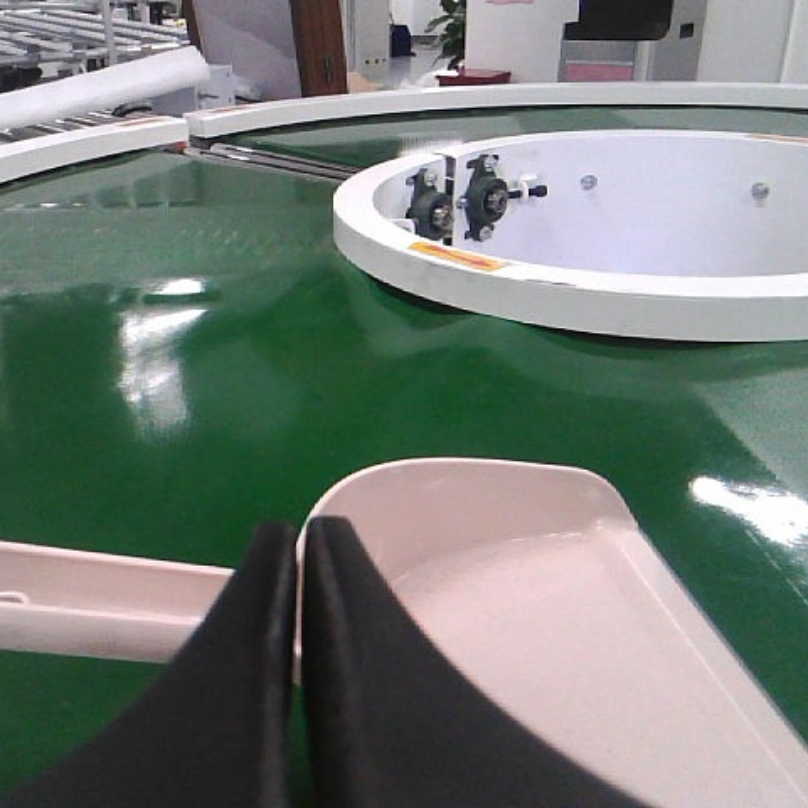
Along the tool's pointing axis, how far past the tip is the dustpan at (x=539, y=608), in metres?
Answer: Looks like 0.168 m.
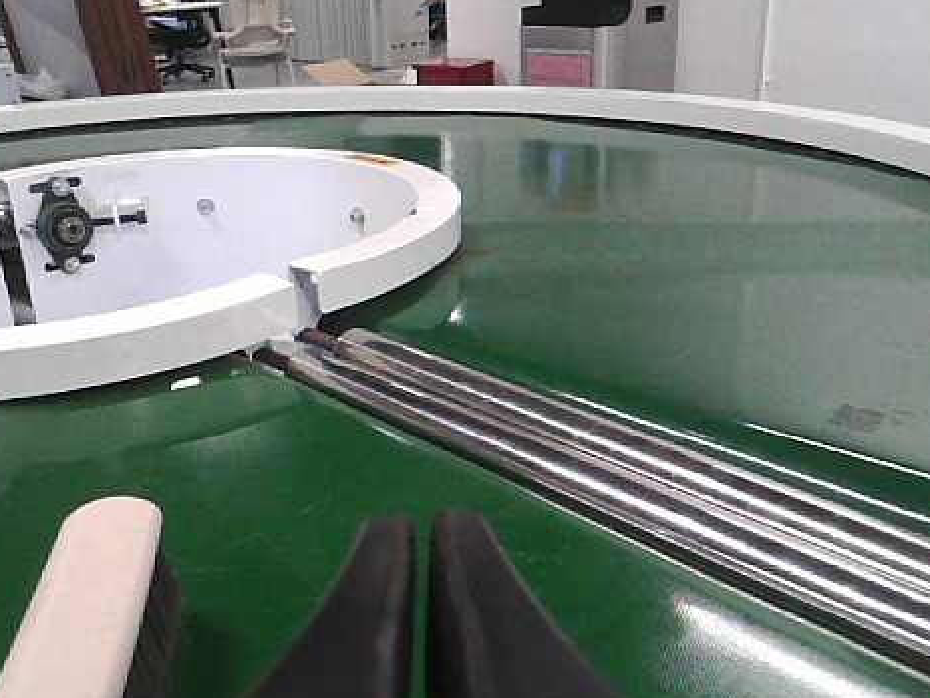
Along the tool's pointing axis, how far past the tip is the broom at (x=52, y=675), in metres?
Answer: Looks like 0.132 m.
